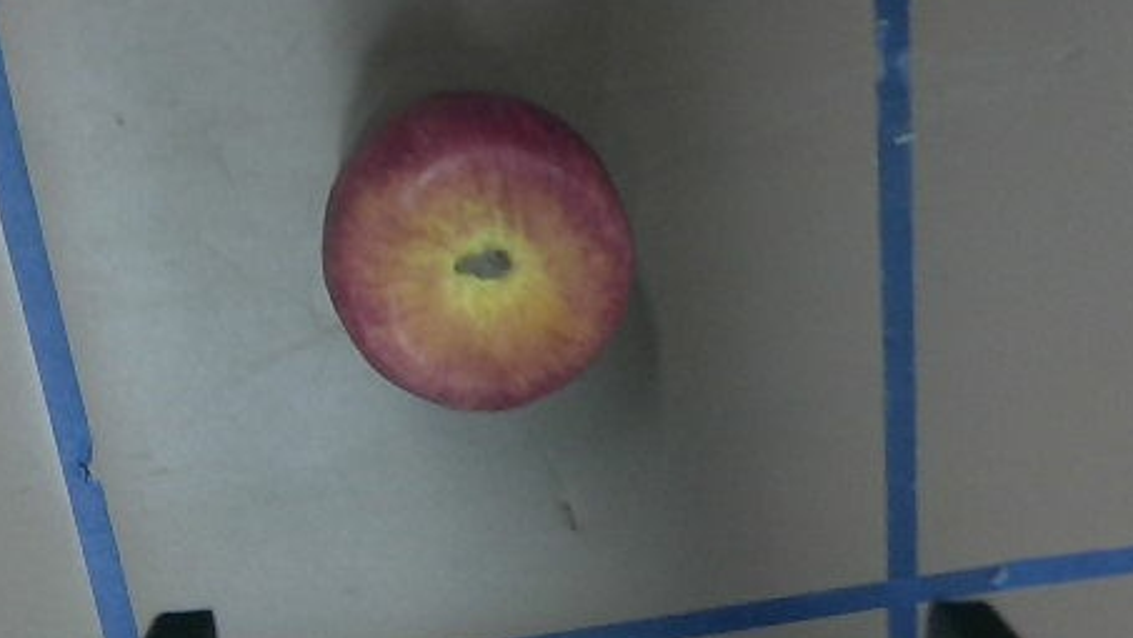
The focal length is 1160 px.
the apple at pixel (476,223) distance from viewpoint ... 255 millimetres
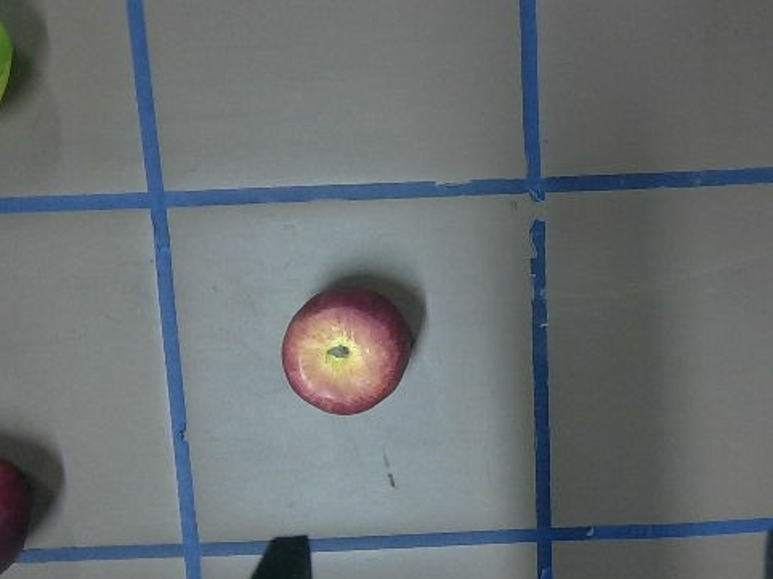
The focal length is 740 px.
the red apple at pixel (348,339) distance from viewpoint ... 423 millimetres
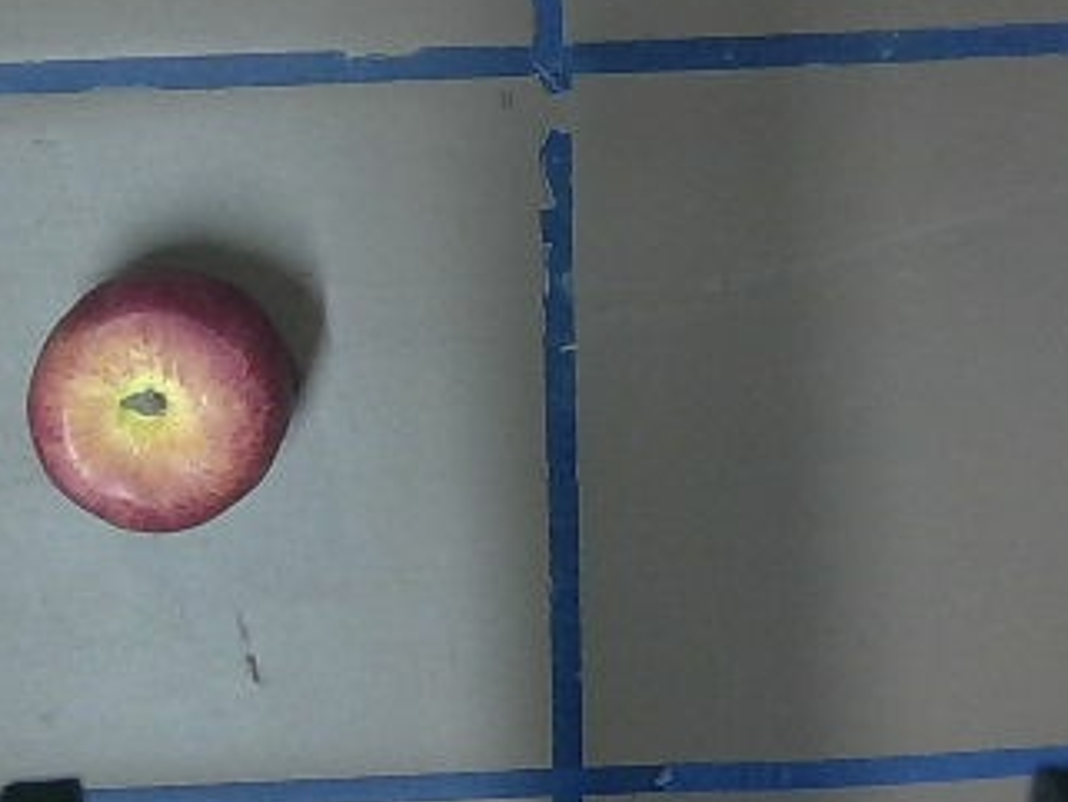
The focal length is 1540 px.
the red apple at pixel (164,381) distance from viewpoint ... 426 millimetres
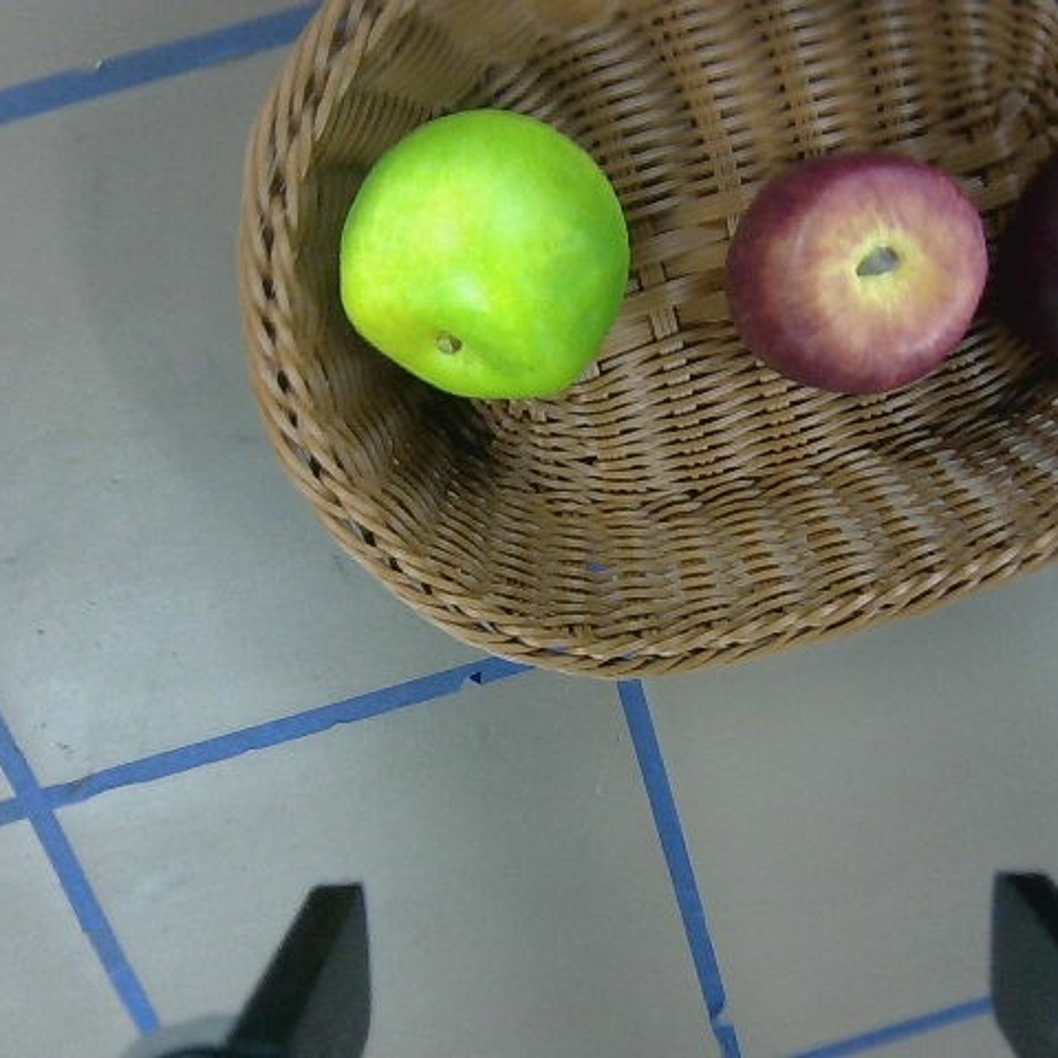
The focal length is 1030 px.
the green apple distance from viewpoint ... 263 millimetres
